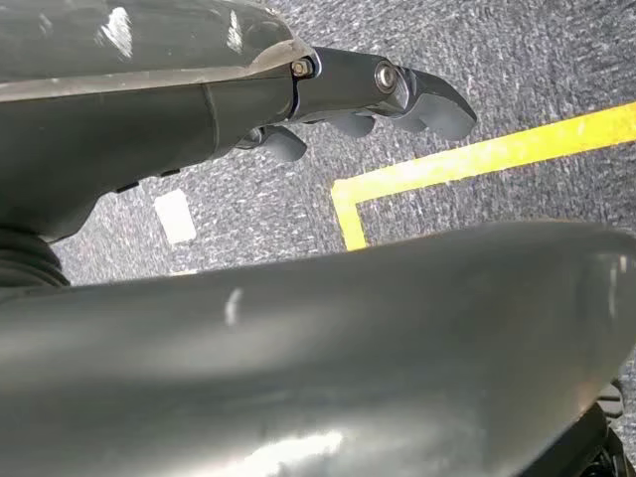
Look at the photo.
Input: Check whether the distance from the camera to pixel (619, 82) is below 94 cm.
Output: Yep
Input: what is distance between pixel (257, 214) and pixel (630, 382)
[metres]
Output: 0.705 m
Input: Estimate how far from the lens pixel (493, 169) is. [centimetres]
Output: 60.2 cm
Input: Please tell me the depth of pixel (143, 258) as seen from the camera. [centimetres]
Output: 118.6 cm
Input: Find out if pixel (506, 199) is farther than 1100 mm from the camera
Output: Nope
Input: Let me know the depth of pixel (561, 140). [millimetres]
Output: 540 mm
